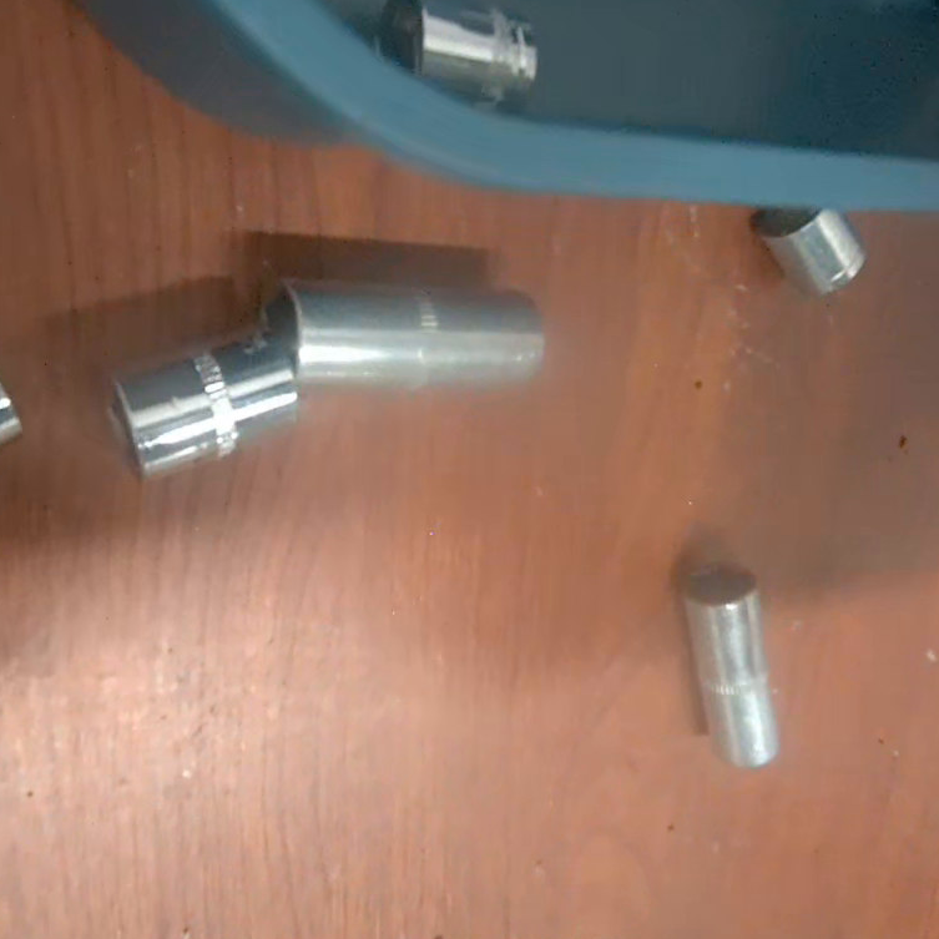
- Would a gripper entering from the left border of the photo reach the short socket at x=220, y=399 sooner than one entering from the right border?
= yes
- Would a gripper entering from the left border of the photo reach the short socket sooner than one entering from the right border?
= yes
